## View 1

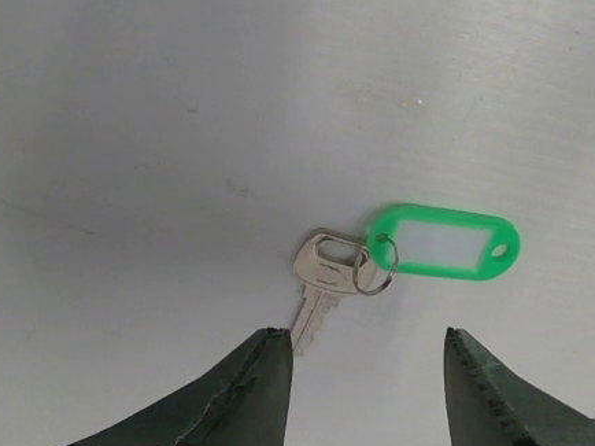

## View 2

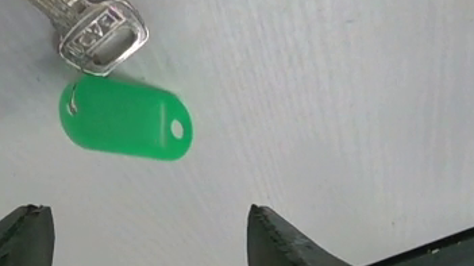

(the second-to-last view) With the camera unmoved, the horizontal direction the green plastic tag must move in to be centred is left.
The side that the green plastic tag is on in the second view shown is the left.
